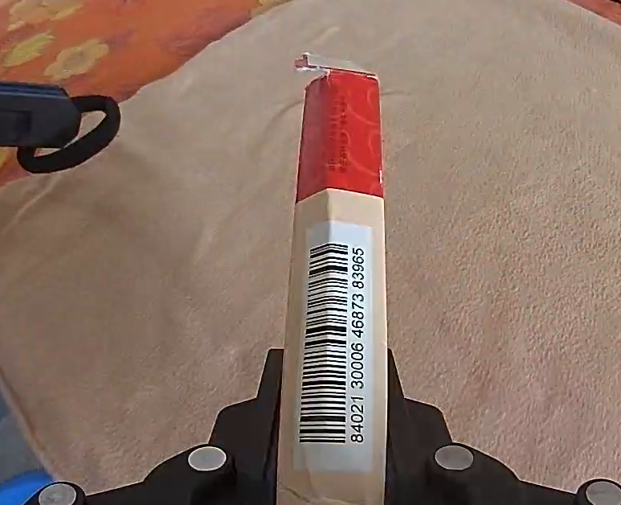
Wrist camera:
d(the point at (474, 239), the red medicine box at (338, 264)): 0.178 metres
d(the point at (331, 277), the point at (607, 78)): 0.351 metres
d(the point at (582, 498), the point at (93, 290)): 0.241 metres
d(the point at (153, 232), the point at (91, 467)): 0.128 metres
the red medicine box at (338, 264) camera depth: 0.086 metres
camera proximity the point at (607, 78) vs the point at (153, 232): The point at (153, 232)
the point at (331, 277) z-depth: 0.085 metres
